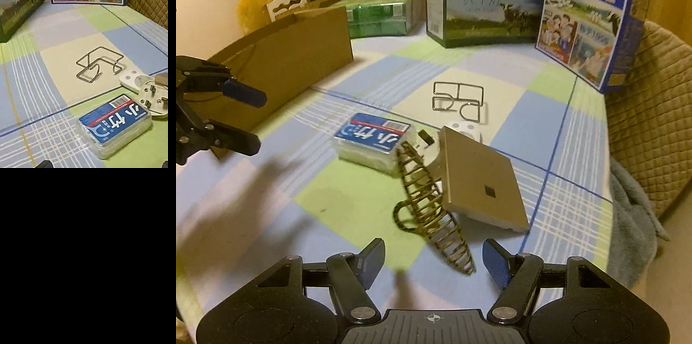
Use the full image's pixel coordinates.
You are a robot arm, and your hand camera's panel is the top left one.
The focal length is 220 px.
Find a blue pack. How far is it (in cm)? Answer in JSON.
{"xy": [115, 124], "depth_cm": 26.0}
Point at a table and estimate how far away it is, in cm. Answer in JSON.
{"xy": [3, 111], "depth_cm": 31.0}
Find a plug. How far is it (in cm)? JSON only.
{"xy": [156, 101], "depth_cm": 29.4}
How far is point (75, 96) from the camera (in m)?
0.334
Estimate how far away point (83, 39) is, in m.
0.448
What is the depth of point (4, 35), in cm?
43.4
